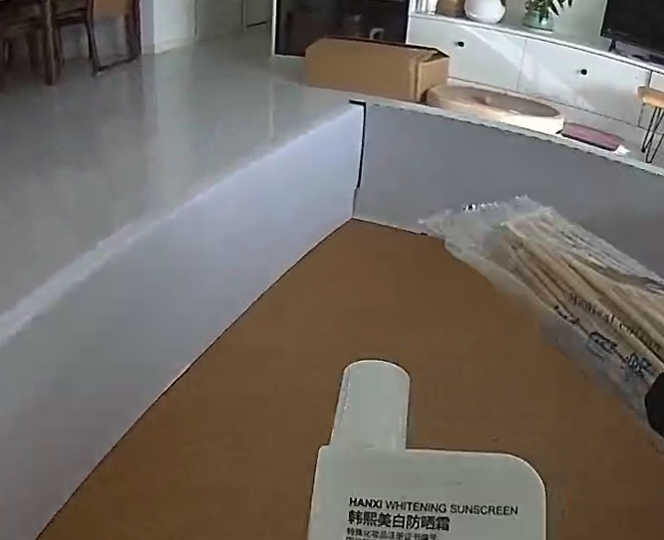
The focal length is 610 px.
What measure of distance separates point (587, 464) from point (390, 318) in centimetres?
14.6

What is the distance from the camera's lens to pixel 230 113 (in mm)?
2682

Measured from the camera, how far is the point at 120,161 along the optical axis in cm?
227.8

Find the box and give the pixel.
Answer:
(271, 216)

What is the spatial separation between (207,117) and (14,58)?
2.18m

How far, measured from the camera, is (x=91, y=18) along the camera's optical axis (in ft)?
11.41

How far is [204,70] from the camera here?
3.49 meters

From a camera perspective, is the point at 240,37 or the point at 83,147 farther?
the point at 240,37

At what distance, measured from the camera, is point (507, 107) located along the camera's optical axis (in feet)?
8.31

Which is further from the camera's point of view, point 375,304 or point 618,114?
point 618,114

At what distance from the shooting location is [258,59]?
3621 mm

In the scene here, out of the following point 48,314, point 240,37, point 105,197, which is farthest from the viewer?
point 240,37

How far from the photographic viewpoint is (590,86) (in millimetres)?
2503

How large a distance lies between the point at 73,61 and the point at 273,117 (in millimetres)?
2193

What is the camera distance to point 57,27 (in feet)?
11.63

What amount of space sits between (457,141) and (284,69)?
3.13 metres

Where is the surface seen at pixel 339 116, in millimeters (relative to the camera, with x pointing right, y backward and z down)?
(3, -398, -103)

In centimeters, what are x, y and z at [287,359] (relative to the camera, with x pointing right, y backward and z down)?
(-2.4, -32.8, 4.8)
